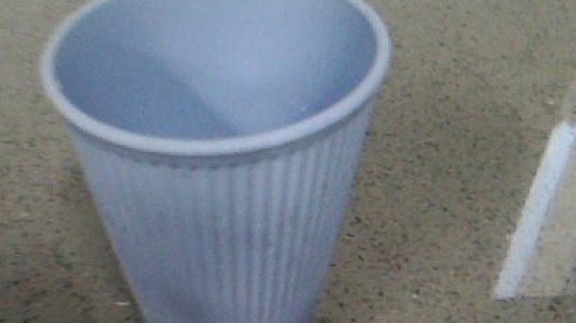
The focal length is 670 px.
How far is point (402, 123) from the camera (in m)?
0.31
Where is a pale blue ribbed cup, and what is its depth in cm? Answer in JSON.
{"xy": [213, 91], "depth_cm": 20.9}
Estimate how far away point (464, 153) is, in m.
0.29
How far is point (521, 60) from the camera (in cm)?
34.3
